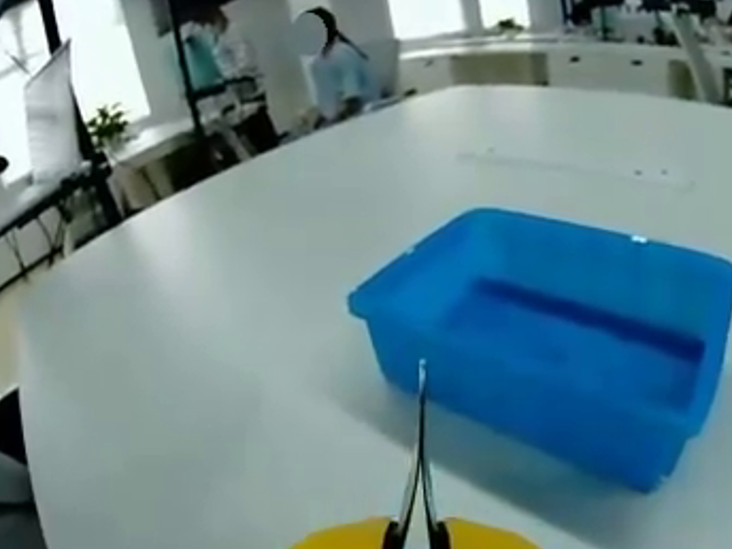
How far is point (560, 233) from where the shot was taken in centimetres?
24.1

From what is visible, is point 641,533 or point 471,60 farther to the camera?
point 471,60

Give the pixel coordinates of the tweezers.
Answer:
(420,450)

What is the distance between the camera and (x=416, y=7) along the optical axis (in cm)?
489.3

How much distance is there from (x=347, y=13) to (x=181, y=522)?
4.220m

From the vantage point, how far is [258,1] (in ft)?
13.144

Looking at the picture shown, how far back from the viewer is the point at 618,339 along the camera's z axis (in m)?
0.217

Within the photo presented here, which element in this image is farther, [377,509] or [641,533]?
[377,509]

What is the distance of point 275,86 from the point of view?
4407mm

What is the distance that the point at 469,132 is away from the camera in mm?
665

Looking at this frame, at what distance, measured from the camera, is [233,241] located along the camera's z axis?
47.3 cm

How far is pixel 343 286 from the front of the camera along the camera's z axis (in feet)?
1.111

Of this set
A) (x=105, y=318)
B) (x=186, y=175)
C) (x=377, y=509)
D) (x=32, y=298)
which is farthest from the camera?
(x=186, y=175)

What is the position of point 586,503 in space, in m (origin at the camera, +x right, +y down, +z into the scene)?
(0.087, 0.092, 0.148)

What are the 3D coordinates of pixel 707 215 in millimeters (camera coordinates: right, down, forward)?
(300, -57, 314)

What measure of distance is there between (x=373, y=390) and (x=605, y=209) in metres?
0.271

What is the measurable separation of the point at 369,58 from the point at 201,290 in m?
2.129

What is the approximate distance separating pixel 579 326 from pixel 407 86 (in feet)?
10.864
